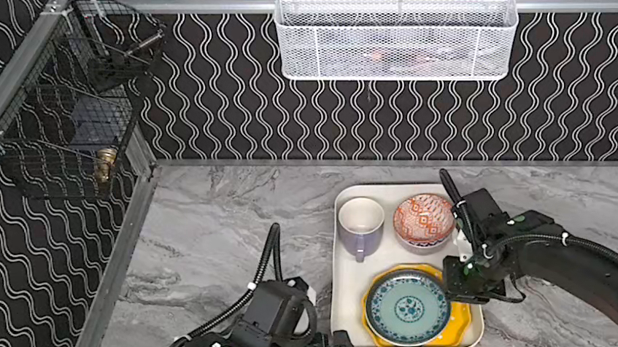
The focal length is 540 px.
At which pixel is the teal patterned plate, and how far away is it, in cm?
(408, 308), 97.0 cm
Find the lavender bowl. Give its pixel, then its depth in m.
(417, 237), 1.057 m
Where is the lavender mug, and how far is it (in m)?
(361, 219), 1.071 m
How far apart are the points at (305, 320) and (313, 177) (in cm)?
34.9
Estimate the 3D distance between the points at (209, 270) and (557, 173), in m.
0.772
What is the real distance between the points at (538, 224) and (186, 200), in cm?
76.8
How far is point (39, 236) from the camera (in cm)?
89.3
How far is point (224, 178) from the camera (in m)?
1.199
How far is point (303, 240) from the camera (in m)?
1.091
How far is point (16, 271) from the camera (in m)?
0.819
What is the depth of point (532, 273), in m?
0.678
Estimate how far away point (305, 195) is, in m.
1.167
